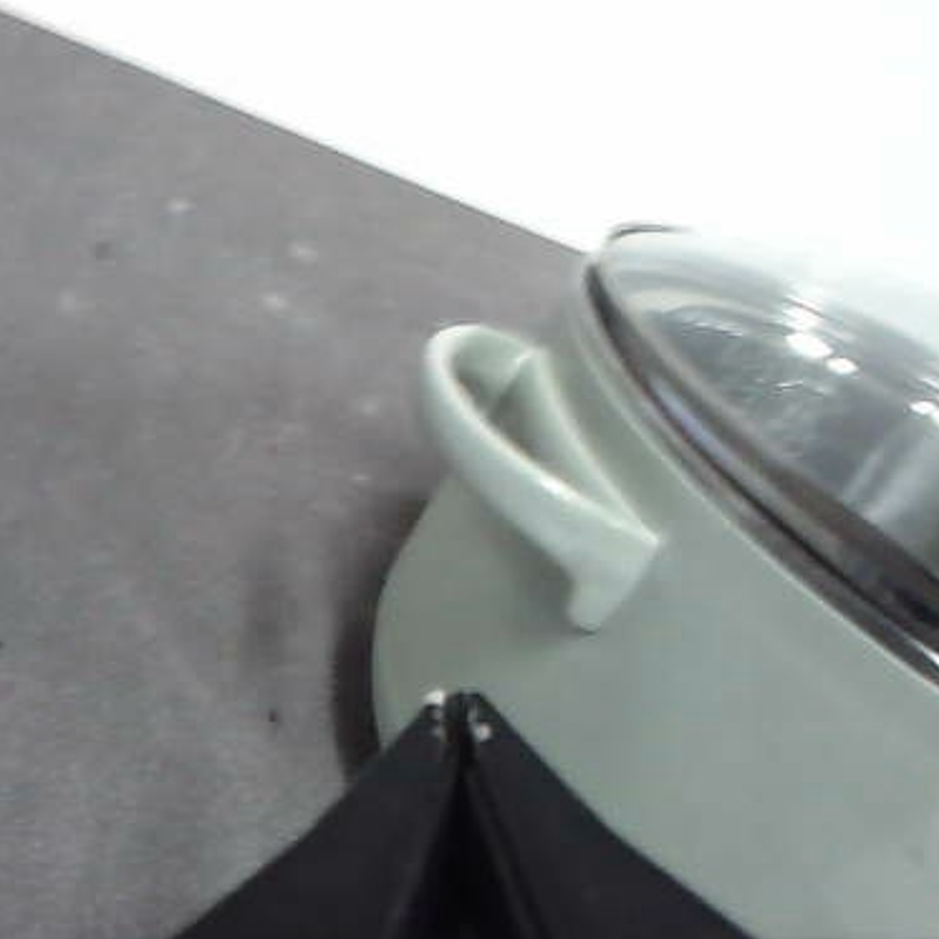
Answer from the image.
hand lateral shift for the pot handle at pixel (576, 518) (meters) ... right 0.02
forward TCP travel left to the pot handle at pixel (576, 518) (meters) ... 0.08
